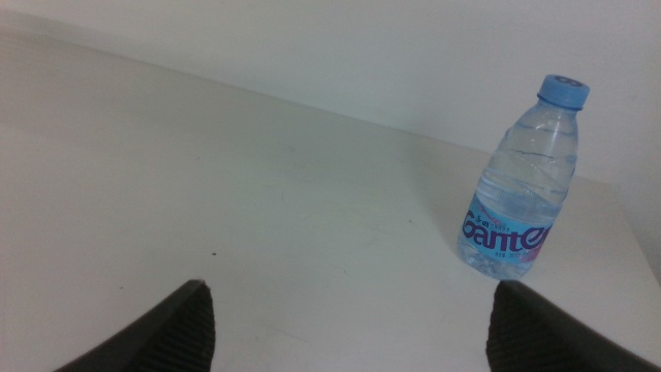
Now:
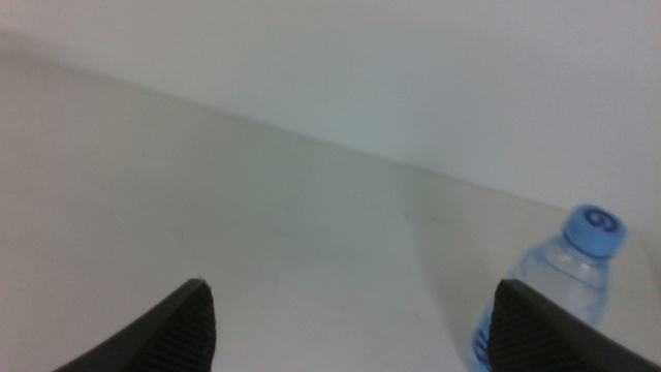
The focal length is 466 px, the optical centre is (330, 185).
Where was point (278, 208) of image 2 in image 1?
[284, 148]
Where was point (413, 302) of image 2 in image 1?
[408, 215]
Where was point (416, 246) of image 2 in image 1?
[410, 181]
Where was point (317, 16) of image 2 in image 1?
out of view
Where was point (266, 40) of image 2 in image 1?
[276, 14]
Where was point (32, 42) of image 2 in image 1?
[59, 26]
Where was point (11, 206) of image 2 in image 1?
[42, 130]
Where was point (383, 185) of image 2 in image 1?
[378, 141]
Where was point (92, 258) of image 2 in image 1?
[117, 168]
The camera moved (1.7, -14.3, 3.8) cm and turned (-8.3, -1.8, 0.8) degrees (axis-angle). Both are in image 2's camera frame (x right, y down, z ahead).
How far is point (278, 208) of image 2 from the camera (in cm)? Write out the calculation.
Match in image 1: (284, 148)
Lens distortion: small
With the camera's turn undone = (284, 148) rotated by (8.3, 1.8, -0.8) degrees = (297, 80)
Disparity in y = 80 − 208 = -128 px
Pixels from centre = 80 − 185 = -105 px
Depth = (focal length × move down − pixels from centre × move ahead) / disparity = (466 × (-14.3) − (-105) × 3.8) / (-128) = (-6663.8 − (-399)) / (-128) = -6264.8 / (-128) = 48.9 cm
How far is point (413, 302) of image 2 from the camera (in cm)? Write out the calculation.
Match in image 1: (408, 215)
Lens distortion: small
With the camera's turn undone = (408, 215) rotated by (8.3, 1.8, -0.8) degrees = (423, 146)
Disparity in y = 146 − 302 = -156 px
Pixels from centre = 146 − 185 = -39 px
Depth = (focal length × move down − pixels from centre × move ahead) / disparity = (466 × (-14.3) − (-39) × 3.8) / (-156) = (-6663.8 − (-148.2)) / (-156) = -6515.6 / (-156) = 41.8 cm
